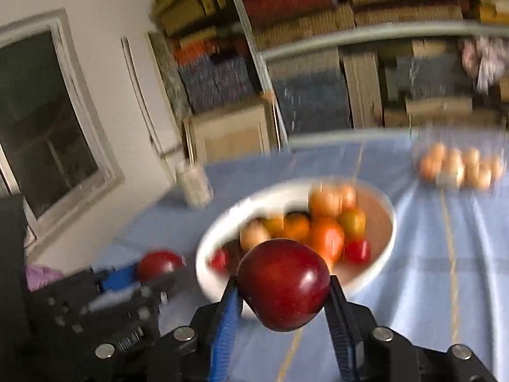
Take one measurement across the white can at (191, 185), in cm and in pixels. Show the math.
Real span ≈ 6.0 cm
Opposite edges: (182, 190), (208, 179)
Span in the image = √((208 − 182)² + (190 − 179)²) = 28 px
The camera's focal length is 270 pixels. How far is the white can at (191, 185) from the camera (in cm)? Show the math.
Distance = focal length × real span / span in the image = 270 × 6.0 / 28 = 57.9 cm
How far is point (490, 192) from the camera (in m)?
0.324
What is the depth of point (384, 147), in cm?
55.1
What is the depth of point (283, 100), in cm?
138.7
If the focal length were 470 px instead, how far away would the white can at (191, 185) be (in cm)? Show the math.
Distance = focal length × real span / span in the image = 470 × 6.0 / 28 = 100.7 cm
